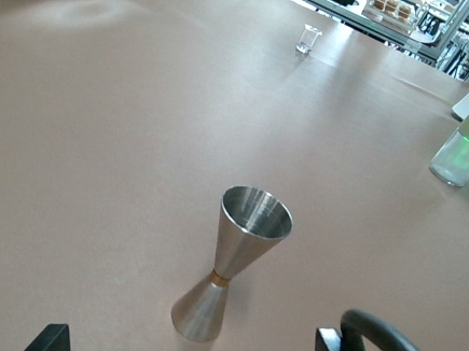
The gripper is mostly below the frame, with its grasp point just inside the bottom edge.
**Need the left-right offset of the steel double-cone jigger at pixel (231, 271) wrt the fingertips.**
Approximately 1.8 cm right.

